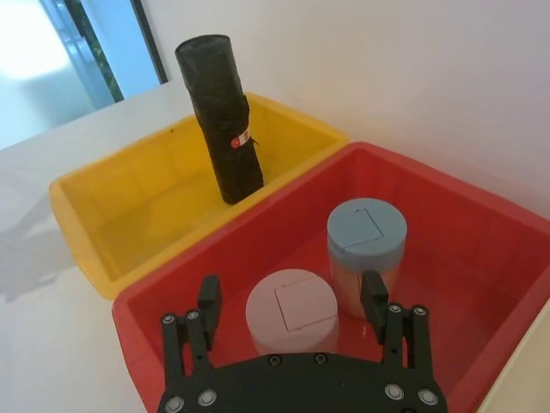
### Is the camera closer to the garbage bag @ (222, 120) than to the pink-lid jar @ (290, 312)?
no

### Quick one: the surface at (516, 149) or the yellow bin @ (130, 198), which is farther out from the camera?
the yellow bin @ (130, 198)

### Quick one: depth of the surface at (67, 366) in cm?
~26.3 cm

